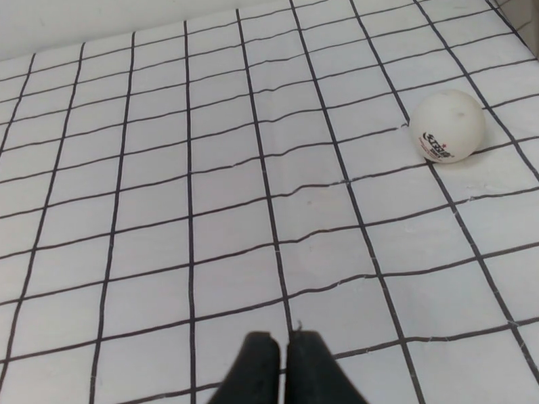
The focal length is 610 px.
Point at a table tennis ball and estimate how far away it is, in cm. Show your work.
Pixel: (447, 122)
Edges: (432, 95), (464, 157)
Span in pixels = √((464 - 432)² + (157 - 95)²) = 70 px
True span ≈ 3.8 cm
Depth = focal length · true span / span in pixels = 610 · 3.8 / 70 = 33.1 cm
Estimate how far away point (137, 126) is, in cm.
43.3
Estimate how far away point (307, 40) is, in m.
0.478
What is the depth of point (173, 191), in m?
0.371
